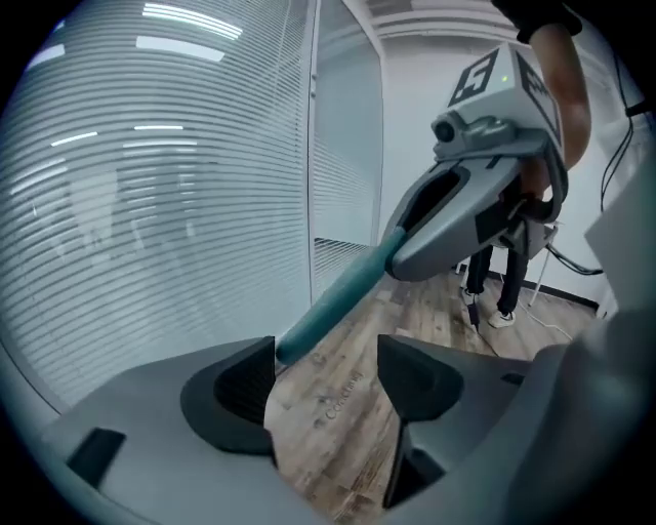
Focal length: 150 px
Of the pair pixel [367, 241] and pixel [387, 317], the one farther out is pixel [367, 241].
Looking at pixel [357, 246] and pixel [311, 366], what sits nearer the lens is pixel [311, 366].
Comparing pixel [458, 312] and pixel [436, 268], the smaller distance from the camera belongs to pixel [436, 268].
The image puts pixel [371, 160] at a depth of 116.7cm.
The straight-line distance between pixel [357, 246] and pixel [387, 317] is 60.3cm.
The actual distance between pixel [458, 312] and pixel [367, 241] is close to 93.3cm.
